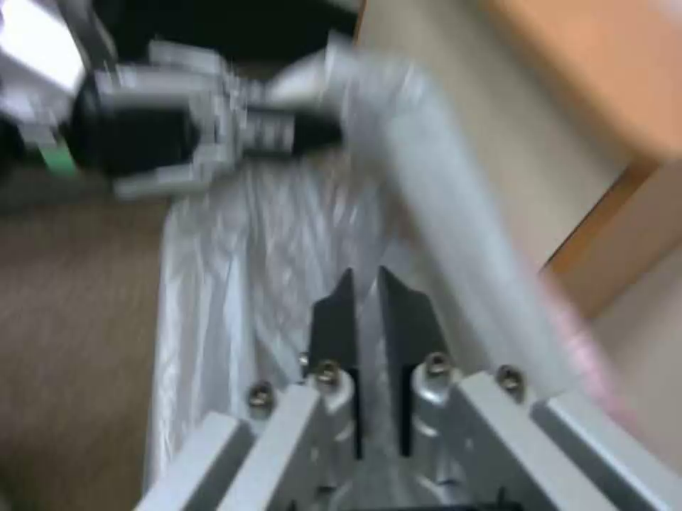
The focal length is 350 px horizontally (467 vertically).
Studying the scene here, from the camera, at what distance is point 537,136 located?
0.298m

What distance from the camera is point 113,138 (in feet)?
0.506

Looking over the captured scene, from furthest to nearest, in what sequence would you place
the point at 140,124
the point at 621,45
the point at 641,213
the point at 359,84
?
the point at 641,213 → the point at 621,45 → the point at 359,84 → the point at 140,124

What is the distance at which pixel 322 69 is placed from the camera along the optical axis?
184 millimetres

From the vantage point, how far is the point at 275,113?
181 millimetres

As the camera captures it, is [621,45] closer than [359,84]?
No

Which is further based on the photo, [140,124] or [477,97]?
[477,97]

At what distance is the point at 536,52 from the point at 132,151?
29.8cm

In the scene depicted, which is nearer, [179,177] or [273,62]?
[179,177]

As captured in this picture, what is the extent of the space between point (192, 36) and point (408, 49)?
31.9cm

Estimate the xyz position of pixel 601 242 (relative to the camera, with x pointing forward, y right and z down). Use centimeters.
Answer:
(30.2, 22.9, -0.9)

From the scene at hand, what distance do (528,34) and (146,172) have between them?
29.2cm

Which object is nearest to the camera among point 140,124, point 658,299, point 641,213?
point 140,124

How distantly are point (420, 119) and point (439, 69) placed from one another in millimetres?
254

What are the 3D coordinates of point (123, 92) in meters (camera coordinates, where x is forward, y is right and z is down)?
(0.148, -0.094, -0.053)

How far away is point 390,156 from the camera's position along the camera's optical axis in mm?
176

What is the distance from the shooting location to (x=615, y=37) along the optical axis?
26.2cm

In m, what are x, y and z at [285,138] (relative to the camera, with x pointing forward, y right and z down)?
(0.186, -0.030, -0.047)

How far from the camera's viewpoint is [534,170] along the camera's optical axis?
1.004 ft

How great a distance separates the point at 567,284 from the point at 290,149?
12.01 inches

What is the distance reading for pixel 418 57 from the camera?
0.414 metres

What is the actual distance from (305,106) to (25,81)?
0.121 meters

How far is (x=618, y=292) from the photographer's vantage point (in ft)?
1.797
